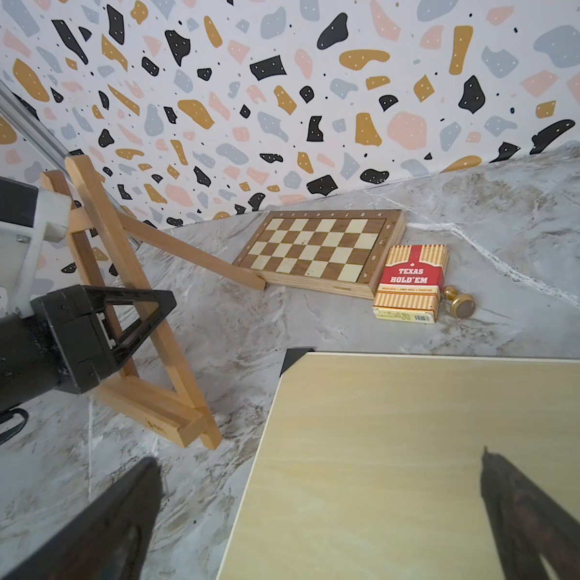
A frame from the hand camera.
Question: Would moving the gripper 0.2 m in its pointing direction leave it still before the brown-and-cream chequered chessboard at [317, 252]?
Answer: Yes

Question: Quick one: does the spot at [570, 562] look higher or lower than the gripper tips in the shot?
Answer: Lower

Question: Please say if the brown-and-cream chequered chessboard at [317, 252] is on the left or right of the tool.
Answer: Left

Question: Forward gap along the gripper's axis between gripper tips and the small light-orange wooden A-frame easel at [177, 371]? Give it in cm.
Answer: 17.8 cm

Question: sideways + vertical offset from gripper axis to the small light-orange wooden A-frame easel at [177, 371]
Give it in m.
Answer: 0.139 m to the left, 0.115 m down

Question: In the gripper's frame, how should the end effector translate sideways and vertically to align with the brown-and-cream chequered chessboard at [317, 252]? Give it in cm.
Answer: 1.0 cm to the left, 6.8 cm down

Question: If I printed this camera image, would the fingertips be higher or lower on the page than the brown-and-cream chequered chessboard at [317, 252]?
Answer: Lower

